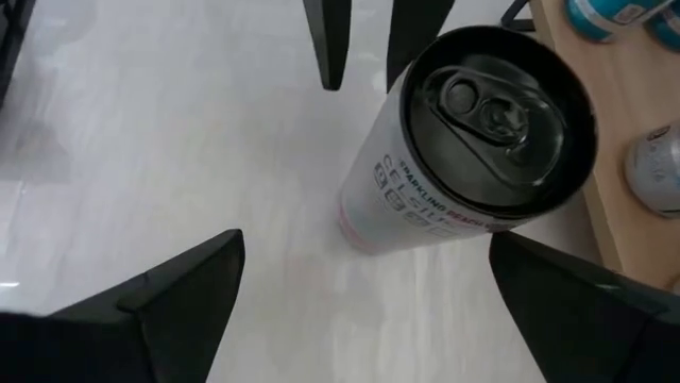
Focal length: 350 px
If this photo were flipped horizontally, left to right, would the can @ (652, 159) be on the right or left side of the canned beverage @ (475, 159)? left
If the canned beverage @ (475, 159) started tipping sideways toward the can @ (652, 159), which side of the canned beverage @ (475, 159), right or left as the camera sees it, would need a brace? right
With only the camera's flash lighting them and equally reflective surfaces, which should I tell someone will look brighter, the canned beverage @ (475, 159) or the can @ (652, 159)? the canned beverage
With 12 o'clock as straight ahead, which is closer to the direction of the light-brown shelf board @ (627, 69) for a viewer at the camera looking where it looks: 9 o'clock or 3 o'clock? 3 o'clock
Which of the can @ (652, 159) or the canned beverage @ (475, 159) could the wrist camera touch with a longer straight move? the can
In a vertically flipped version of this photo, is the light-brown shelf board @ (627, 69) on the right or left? right
